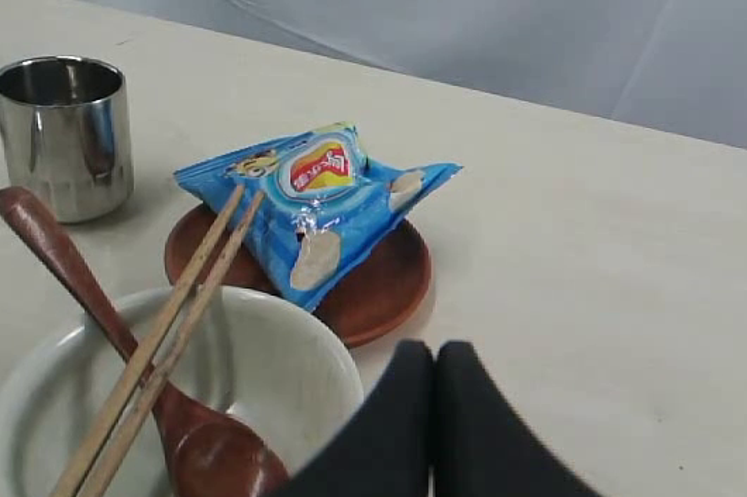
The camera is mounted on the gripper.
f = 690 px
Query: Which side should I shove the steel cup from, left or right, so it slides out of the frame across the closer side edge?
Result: right
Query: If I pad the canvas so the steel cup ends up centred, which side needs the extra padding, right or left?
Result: left
